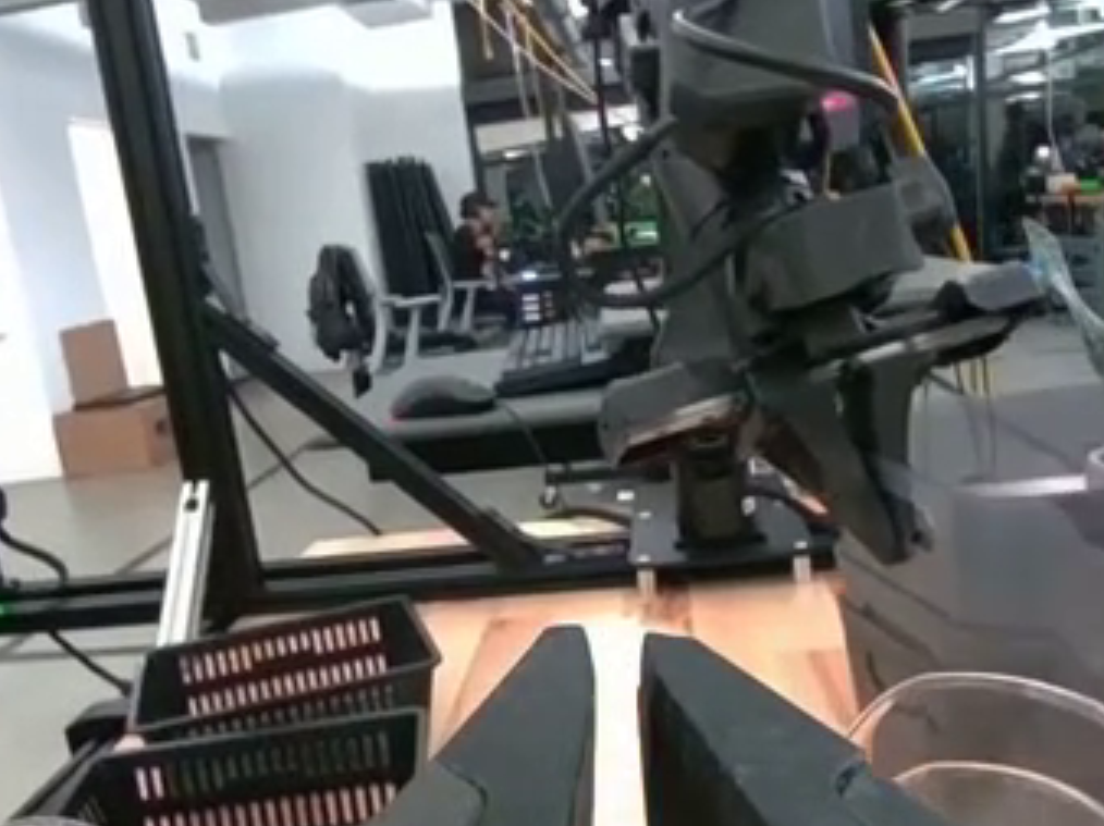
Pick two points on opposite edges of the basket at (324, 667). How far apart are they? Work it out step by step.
Real size ~ 16.6 cm
Opposite edges: (136, 692), (434, 649)
Size in the image = sqrt((434 - 136)**2 + (692 - 649)**2) = 301 px
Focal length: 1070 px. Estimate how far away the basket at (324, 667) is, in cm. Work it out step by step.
Depth = focal length * real size / size in the image = 1070 * 16.6 / 301 = 59.0 cm
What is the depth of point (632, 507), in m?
0.887
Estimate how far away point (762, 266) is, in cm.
40.1
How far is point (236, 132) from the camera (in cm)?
484.9
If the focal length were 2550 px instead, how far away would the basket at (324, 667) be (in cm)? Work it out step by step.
Depth = focal length * real size / size in the image = 2550 * 16.6 / 301 = 140.6 cm
